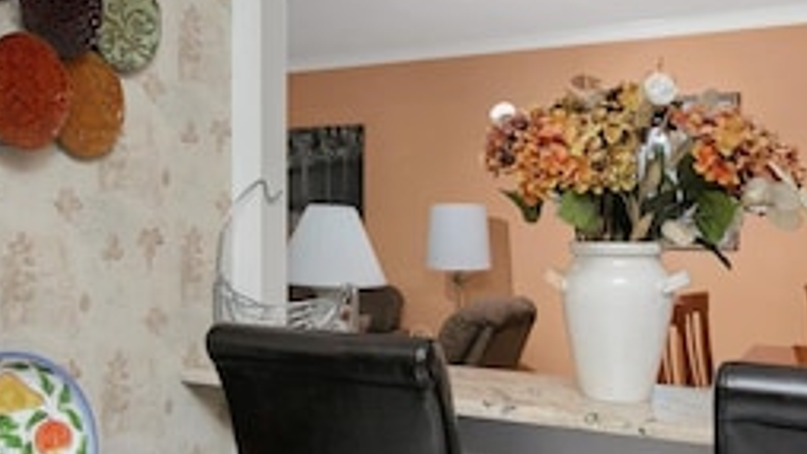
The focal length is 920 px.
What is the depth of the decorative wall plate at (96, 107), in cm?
186.4
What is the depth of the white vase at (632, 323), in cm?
166.2
